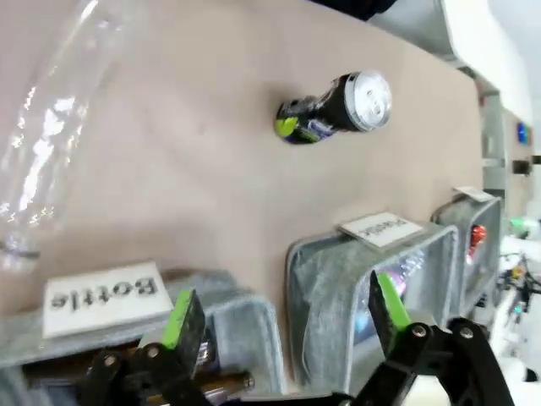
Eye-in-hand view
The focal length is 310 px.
Judging by depth only, is point (336, 112) nearer to the viewer than point (379, 65)?
Yes.
What's the z-distance of point (87, 37) from the camera? (in centimetres)
22.7 centimeters.
At what distance from the camera does point (95, 23) appear? (in centimetres)
22.9 centimeters.
